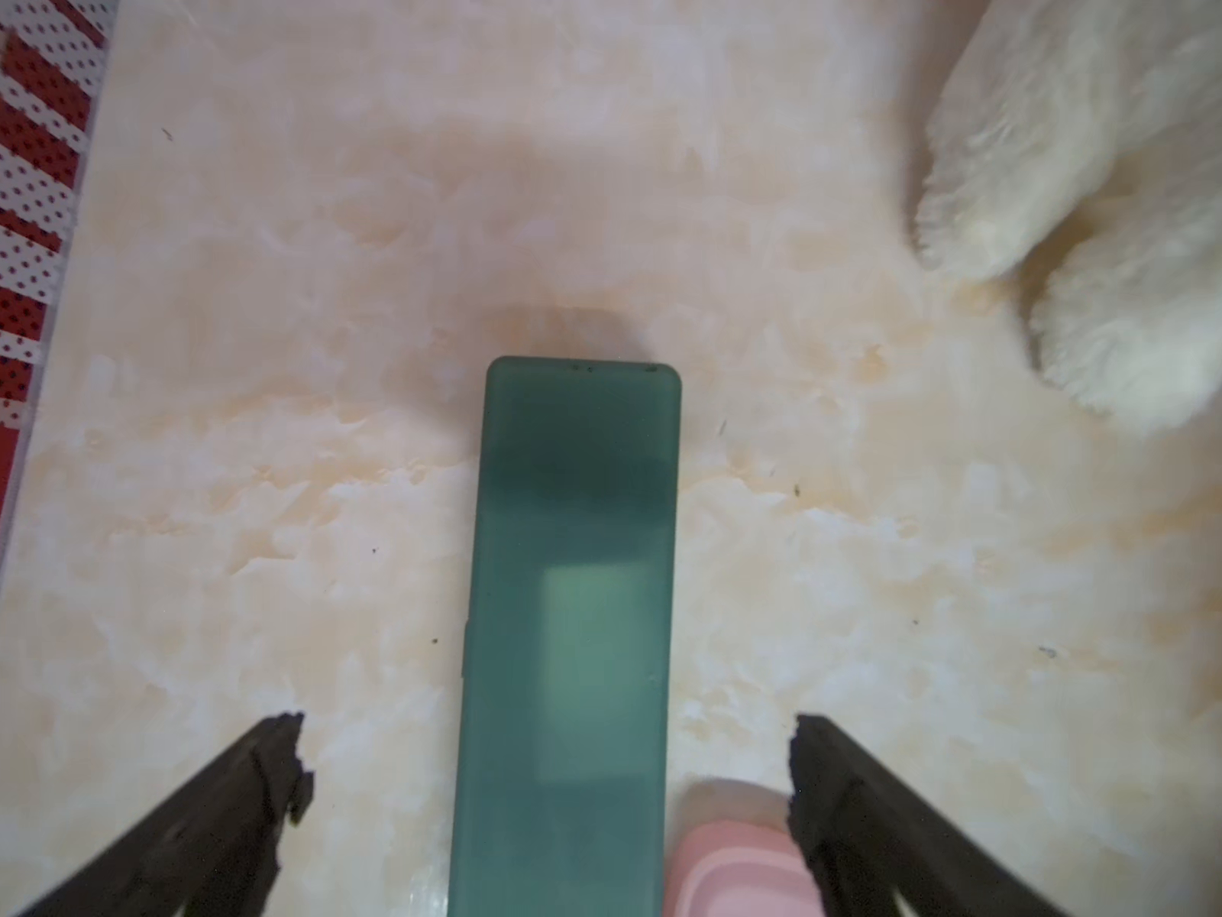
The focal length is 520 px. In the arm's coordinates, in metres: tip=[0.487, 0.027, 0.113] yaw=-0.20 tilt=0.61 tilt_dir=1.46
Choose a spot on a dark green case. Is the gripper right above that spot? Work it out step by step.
Dark green case: pixel (571, 556)
Where the gripper would land: (553, 648)
Offset right in the image ≈ 0.005 m
Offset up in the image ≈ 0.029 m
Image right, in the arm's axes = (cos(yaw), sin(yaw)) = (cos(-0.20), sin(-0.20)) = (0.980, -0.199)
Image up, in the arm's axes = (-sin(yaw), cos(yaw)) = (0.199, 0.980)
Move = offset right × image right + offset up × image up = 0.005 × (0.980, -0.199) + 0.029 × (0.199, 0.980) = (0.011, 0.027) m
New position = tip + move = (0.487, 0.027) + (0.011, 0.027) = (0.498, 0.054) m
Distance to move = √(0.011² + 0.027²) = 0.029 m
Lined up (within 0.02 m)? 0.029 ≥ 0.02, so no
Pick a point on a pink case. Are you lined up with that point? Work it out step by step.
Pink case: pixel (734, 866)
Where the gripper would land: (553, 648)
Offset right in the image ≈ 0.058 m
Offset up in the image ≈ -0.066 m
Image right, in the arm's axes = (cos(yaw), sin(yaw)) = (cos(-0.20), sin(-0.20)) = (0.980, -0.199)
Image up, in the arm's axes = (-sin(yaw), cos(yaw)) = (0.199, 0.980)
Move = offset right × image right + offset up × image up = 0.058 × (0.980, -0.199) + (-0.066) × (0.199, 0.980) = (0.044, -0.076) m
New position = tip + move = (0.487, 0.027) + (0.044, -0.076) = (0.531, -0.049) m
Distance to move = √(0.044² + (-0.076)²) = 0.088 m
Lined up (within 0.02 m)? 0.088 ≥ 0.02, so no
